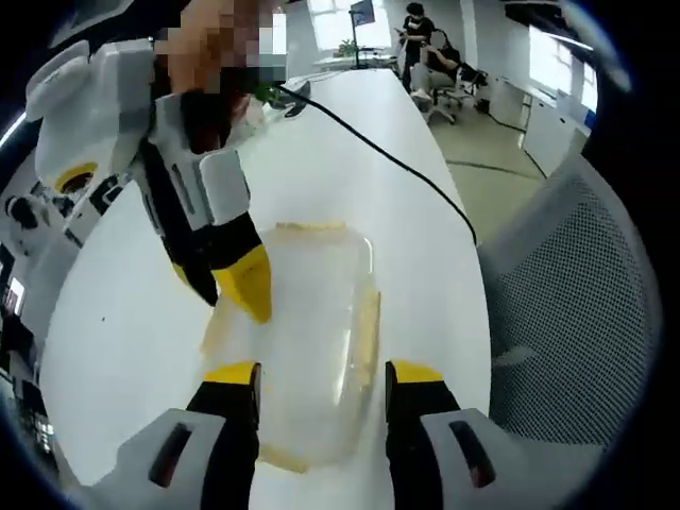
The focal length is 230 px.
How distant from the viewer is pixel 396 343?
189 millimetres

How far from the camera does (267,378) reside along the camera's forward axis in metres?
0.184

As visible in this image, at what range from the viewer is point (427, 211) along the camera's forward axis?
27.8cm

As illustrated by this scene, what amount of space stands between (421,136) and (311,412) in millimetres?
509

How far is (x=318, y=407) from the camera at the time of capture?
16.3 centimetres

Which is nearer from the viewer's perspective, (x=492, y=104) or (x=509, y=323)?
(x=509, y=323)

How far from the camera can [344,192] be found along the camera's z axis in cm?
32.1

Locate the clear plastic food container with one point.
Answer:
[308,340]

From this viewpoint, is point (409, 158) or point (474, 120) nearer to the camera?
point (409, 158)

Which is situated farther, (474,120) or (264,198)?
(474,120)

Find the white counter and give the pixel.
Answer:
(128, 319)

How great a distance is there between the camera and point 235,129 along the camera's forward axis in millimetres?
527

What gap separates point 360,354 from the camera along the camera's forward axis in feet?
0.618

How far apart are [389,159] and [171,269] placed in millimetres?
406

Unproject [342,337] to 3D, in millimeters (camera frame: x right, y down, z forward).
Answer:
(8, 74, 200)

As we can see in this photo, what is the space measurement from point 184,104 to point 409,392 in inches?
6.10

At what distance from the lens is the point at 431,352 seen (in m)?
0.177

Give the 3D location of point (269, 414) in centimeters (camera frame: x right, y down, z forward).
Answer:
(-5.8, 14.3, 16.2)

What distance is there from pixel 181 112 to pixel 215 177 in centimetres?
3.6
